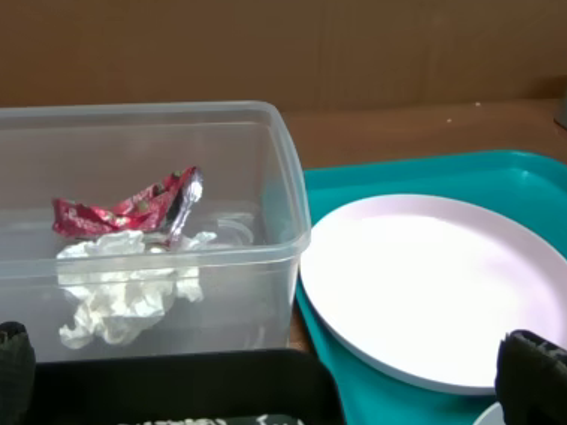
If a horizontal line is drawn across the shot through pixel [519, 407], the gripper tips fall above it.
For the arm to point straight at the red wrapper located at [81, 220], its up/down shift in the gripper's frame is 0.106 m down.
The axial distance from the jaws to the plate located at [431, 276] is 0.209 m.
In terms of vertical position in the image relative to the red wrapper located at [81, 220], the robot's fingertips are further down.
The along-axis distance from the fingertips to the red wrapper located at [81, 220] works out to 0.225 m.
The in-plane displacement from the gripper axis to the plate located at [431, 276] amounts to 0.117 m to the right and 0.142 m down.
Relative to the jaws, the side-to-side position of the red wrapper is 0.132 m to the left.
